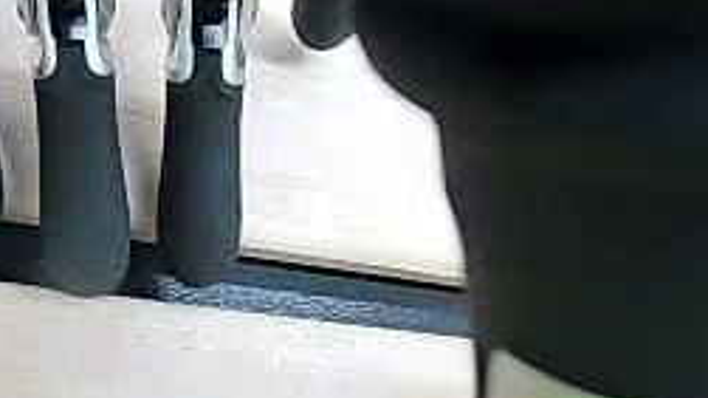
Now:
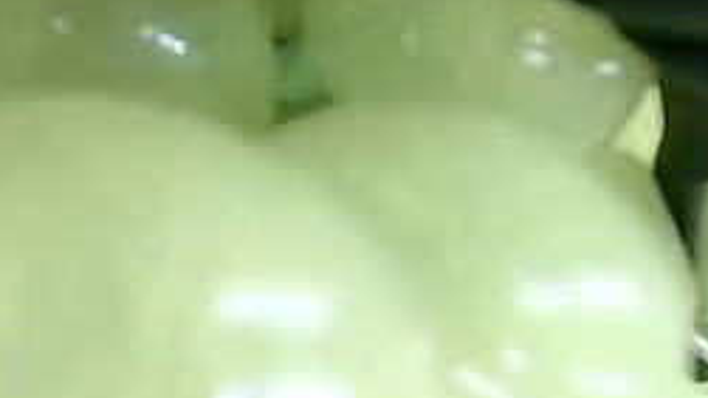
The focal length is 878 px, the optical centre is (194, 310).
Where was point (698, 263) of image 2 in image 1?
out of view
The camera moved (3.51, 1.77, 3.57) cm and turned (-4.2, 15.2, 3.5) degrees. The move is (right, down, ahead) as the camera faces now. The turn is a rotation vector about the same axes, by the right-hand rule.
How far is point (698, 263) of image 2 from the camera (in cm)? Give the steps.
Same point in image 1: out of view, so can't triangulate
Estimated depth ~ 8.7 cm
